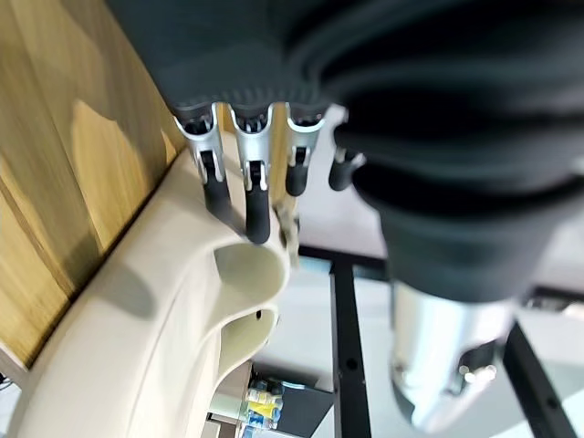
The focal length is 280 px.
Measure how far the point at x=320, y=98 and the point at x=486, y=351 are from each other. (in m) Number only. 0.08
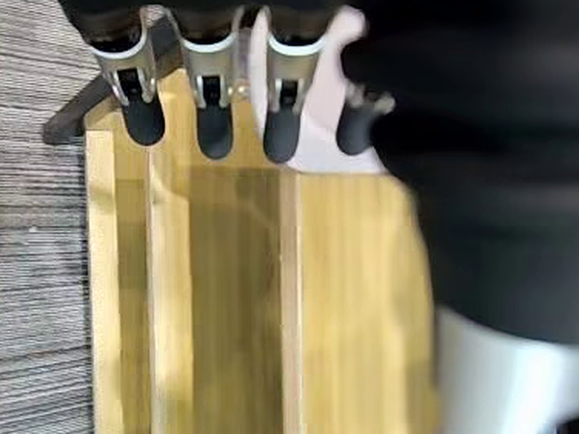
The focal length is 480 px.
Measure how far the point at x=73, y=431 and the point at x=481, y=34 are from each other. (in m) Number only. 0.70
